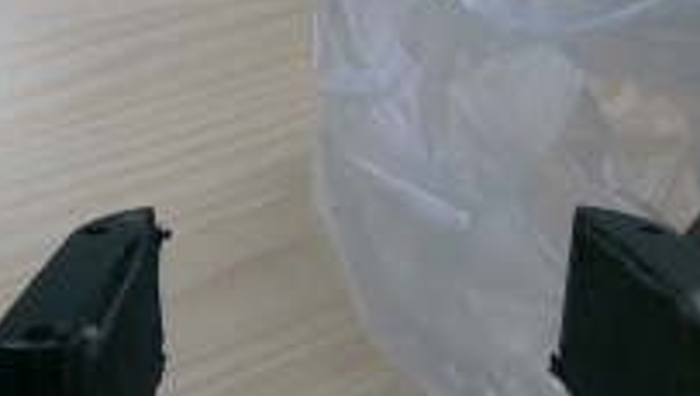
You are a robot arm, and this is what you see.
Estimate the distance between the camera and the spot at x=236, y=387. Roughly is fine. 180 mm
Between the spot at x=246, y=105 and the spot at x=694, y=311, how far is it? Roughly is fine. 194 mm
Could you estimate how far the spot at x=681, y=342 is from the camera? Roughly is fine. 77 mm
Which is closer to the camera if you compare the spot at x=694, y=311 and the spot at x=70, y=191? the spot at x=694, y=311
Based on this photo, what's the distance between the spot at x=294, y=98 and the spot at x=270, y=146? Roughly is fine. 26 mm
